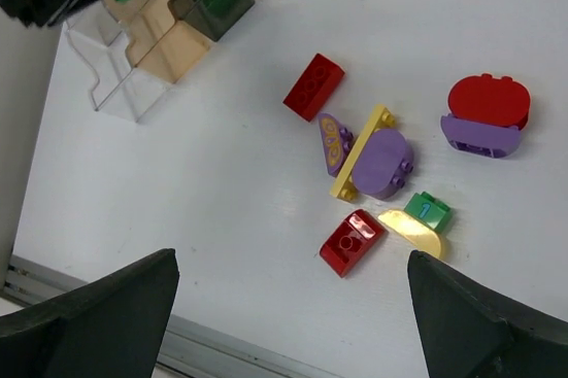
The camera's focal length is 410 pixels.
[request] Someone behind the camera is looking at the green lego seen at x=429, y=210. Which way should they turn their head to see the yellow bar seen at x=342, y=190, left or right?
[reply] left
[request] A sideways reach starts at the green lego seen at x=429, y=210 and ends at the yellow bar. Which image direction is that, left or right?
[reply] left
